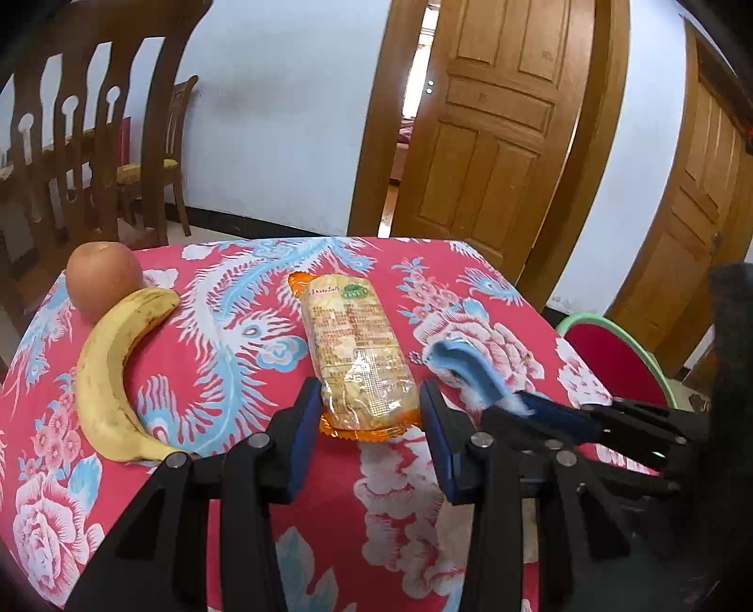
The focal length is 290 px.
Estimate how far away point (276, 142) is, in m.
1.09
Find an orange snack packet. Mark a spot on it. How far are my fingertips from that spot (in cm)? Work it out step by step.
Where the fingertips would meet: at (372, 386), depth ≈ 13.1 cm
Orange snack packet: at (370, 394), depth ≈ 11.2 cm
Forward = object depth - fingertip depth = 11.2 - 13.1 = -1.9 cm
Right of the fingertips ≈ -0.1 cm
Down from the fingertips ≈ -0.2 cm
Straight-line distance = √(forward² + right² + down²) = √((-1.9)² + (-0.1)² + (-0.2)²) = 1.9 cm
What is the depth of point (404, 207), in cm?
154.7
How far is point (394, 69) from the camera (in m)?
0.80
